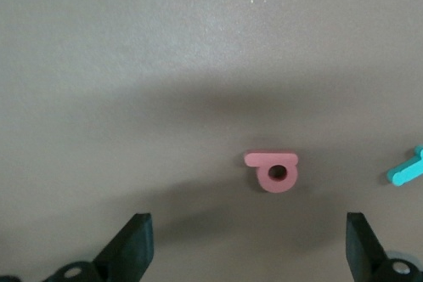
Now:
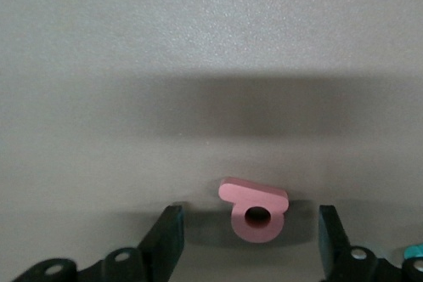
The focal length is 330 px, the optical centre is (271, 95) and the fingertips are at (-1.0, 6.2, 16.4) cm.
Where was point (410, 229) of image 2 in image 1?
[387, 157]
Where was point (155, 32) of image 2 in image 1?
[170, 53]
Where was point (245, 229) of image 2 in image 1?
[270, 184]
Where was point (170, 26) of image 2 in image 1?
[180, 46]
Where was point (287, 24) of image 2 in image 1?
[267, 27]
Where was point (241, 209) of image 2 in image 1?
[264, 169]
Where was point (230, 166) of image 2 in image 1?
[249, 140]
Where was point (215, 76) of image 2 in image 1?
[223, 76]
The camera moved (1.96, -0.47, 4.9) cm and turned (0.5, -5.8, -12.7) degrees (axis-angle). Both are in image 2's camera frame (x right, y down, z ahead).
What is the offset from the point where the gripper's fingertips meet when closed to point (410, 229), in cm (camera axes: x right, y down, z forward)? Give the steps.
In image 1: (387, 157)
Lens distortion: small
With the camera's turn undone = (387, 157) rotated by (-0.5, 5.8, 12.7) degrees = (408, 191)
Parallax in y = 191 - 229 = -38 px
Pixels from centre = 191 - 95 = 96 px
Depth = (focal length * move down - pixels from centre * move ahead) / parallax = (330 * (-0.47) - 96 * 4.9) / (-38) = (-155.1 - 470.4) / (-38) = -625.5 / (-38) = 16.5 cm
Right of the camera = (x - centre x) * depth / focal length = (410 - 271) * 16.5 / 330 = 7.0 cm
Down from the camera = (y - centre y) * depth / focal length = (229 - 95) * 16.5 / 330 = 6.7 cm
Offset = (right, down, depth) - fingertips = (7.0, 6.7, 16.5) - (-1.0, 6.2, 16.4) = (8.0, 0.5, 0.1) cm
Is that point where the fingertips would close? no
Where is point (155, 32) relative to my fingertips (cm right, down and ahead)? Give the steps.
In image 1: (170, 53)
Lens distortion: small
With the camera's turn undone = (170, 53) rotated by (-0.5, 5.8, 12.7) degrees = (216, 40)
Parallax in x = 216 - 155 = 61 px
Pixels from centre = 216 - 271 = -55 px
Depth = (focal length * move right - pixels from centre * move ahead) / parallax = (330 * 1.96 - (-55) * 4.9) / 61 = (646.8 - (-269.5)) / 61 = 916.3 / 61 = 15.0 cm
Right of the camera = (x - centre x) * depth / focal length = (155 - 271) * 15.0 / 330 = -5.3 cm
Down from the camera = (y - centre y) * depth / focal length = (32 - 95) * 15.0 / 330 = -2.9 cm
Offset = (right, down, depth) - fingertips = (-5.3, -2.9, 15.0) - (-1.0, 6.2, 16.4) = (-4.3, -9.1, -1.4) cm
Is that point where the fingertips would close? no
